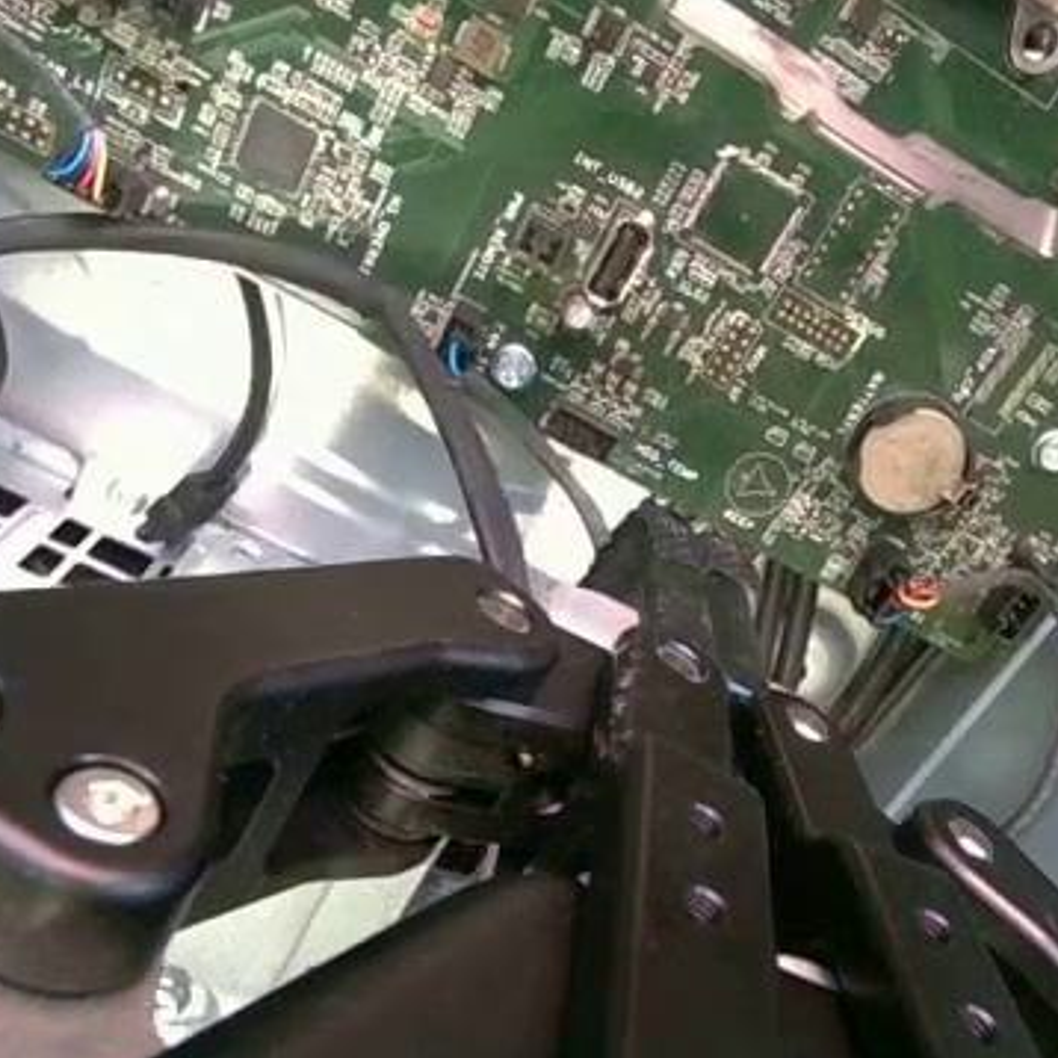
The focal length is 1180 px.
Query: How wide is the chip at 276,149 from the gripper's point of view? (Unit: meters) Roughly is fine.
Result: 0.01
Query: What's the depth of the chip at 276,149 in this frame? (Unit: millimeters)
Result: 194
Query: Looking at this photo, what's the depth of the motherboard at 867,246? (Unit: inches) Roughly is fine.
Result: 8
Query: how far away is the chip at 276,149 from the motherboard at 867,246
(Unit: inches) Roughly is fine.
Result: 4
